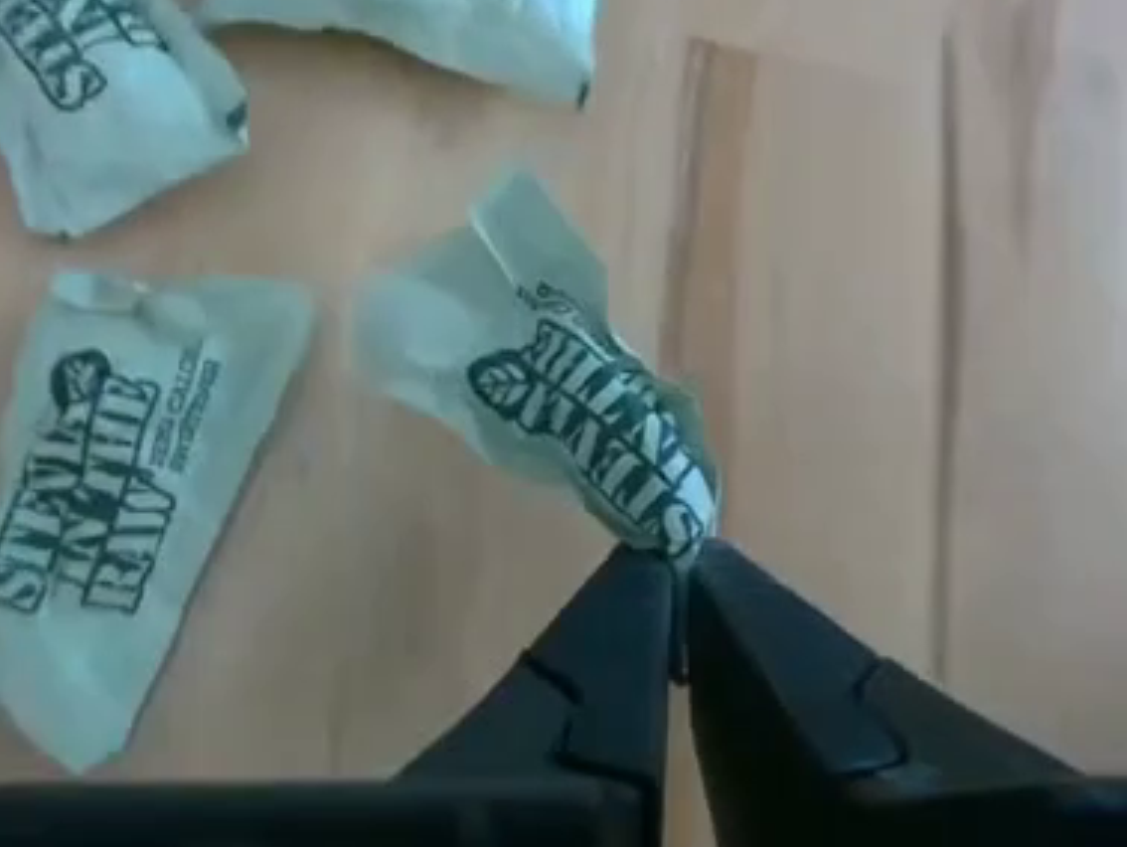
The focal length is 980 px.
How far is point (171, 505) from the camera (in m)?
0.112
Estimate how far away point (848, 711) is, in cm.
6.7
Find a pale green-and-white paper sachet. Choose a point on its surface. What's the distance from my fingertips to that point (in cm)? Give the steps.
Where the fingertips would meet: pixel (696, 590), depth ≈ 10.9 cm
Pale green-and-white paper sachet: pixel (34, 621), depth ≈ 10.5 cm
Forward = object depth - fingertip depth = 10.5 - 10.9 = -0.4 cm
Right of the fingertips ≈ -7.2 cm
Down from the fingertips ≈ 0.3 cm
Total distance = √(forward² + right² + down²) = √((-0.4)² + (-7.2)² + 0.3²) = 7.2 cm
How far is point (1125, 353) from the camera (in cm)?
15.4
